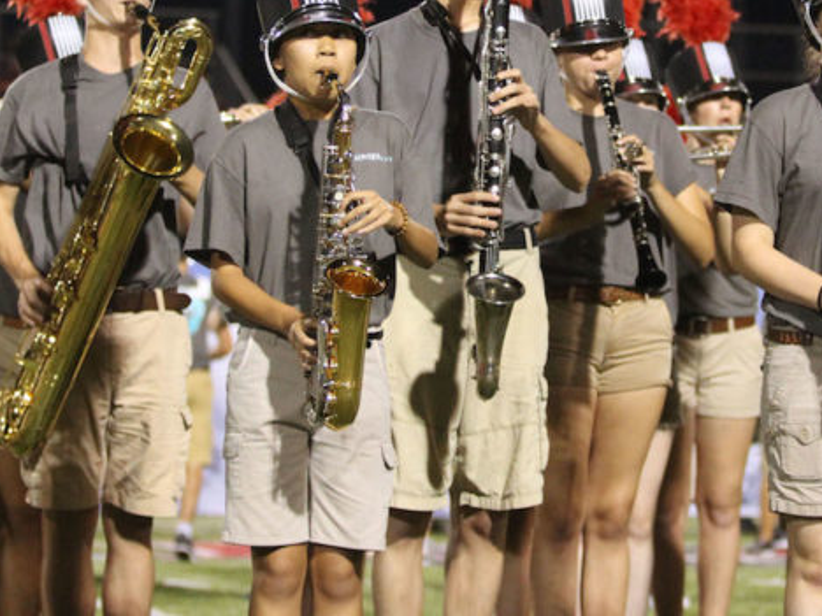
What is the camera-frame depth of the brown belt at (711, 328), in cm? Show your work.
Edge pixels: (676, 326), (755, 325)
Actual span across the view ≈ 36.6 cm
Span in the image = √((755 - 676)² + (326 - 325)²) = 79 px
Focal length ≈ 3760 px
Depth = focal length × actual span / span in the image = 3760 × 36.6 / 79 = 1742.0 cm
